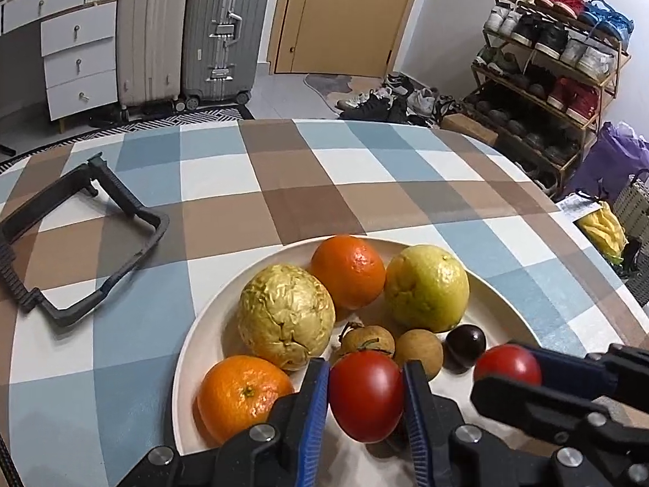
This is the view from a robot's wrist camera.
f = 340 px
gripper aperture needed for the smooth yellow-green fruit @ (428, 284) in m? Just the number.
0.046

Which one is closer up, the shoe rack or the red tomato @ (363, 381)?
red tomato

What's the depth to the smooth yellow-green fruit @ (428, 284) in m? Just the number.
0.171

